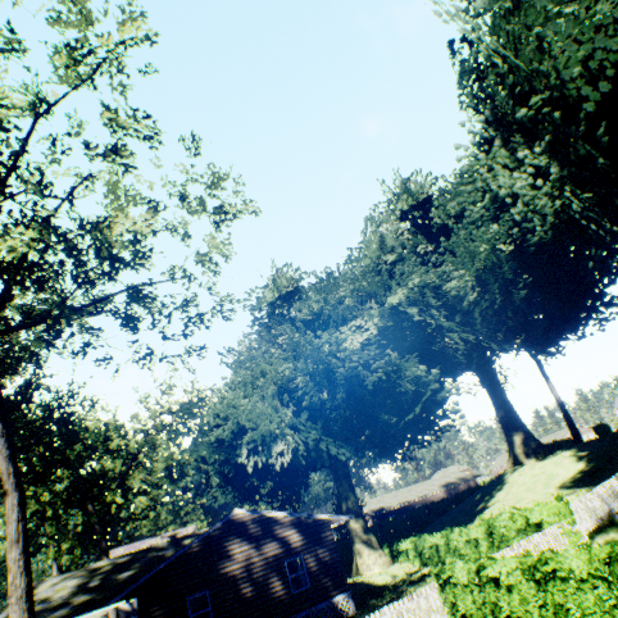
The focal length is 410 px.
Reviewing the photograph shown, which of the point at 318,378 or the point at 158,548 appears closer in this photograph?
the point at 158,548

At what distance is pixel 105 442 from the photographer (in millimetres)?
39510

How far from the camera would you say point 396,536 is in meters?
47.6

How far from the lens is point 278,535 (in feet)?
70.9

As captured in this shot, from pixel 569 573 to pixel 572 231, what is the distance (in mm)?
14395

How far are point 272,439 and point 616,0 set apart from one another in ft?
89.8

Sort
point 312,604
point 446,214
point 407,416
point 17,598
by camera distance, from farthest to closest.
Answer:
point 446,214 → point 407,416 → point 312,604 → point 17,598

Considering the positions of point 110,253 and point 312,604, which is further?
point 312,604

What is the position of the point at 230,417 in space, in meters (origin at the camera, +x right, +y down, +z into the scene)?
(-5.72, 8.03, 29.86)

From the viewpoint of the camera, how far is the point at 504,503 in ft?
93.9

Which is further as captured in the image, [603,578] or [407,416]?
[407,416]

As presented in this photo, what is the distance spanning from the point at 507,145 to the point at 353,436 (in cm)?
2233

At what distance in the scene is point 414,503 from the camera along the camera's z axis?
60468 mm

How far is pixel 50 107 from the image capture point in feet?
42.5

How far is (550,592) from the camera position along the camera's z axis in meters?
9.79

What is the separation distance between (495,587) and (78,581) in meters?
20.4

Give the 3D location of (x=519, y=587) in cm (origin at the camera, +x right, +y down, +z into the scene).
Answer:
(586, 773, 1062)

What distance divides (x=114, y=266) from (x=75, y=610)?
15.5 meters

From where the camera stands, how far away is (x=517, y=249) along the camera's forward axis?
2874 cm

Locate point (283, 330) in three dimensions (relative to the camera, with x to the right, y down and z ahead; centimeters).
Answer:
(-205, 191, 3513)

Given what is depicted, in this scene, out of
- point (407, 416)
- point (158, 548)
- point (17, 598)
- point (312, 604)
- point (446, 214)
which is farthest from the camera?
point (446, 214)

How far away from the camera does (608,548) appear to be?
854 cm

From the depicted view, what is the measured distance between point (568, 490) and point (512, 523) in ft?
27.3
